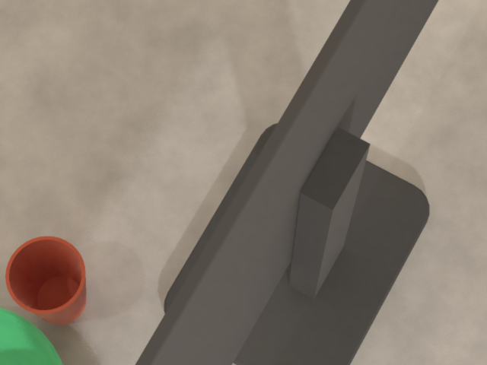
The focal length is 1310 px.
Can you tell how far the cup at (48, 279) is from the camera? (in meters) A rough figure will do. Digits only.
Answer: 1.16
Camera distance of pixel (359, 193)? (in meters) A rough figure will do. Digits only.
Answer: 1.18
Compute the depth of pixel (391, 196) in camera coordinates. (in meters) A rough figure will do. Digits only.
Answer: 1.18
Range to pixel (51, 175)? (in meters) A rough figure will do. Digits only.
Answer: 1.20
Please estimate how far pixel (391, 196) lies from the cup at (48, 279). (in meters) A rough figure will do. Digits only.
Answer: 0.31
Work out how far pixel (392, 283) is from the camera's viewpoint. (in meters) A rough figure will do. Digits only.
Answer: 1.15
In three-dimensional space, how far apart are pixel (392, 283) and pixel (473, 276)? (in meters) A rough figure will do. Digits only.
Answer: 0.07
